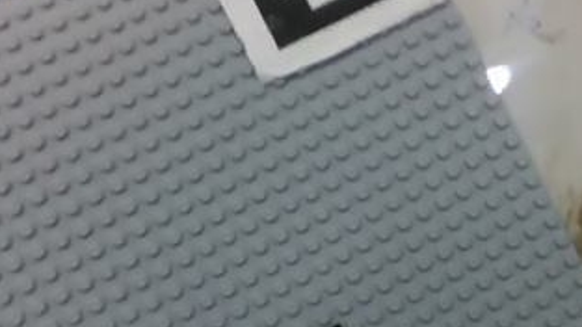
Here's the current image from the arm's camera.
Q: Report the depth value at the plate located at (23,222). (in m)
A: Depth: 0.279 meters.
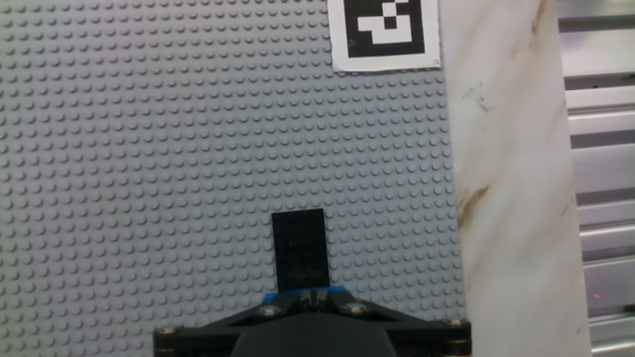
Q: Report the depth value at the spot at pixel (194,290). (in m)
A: Depth: 0.269 meters.
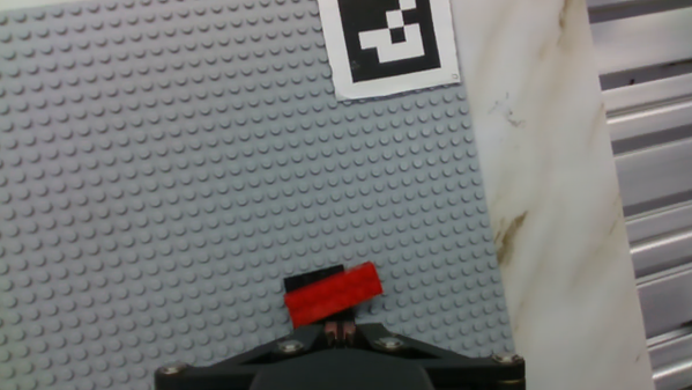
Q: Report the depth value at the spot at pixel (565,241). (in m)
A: Depth: 0.307 meters.
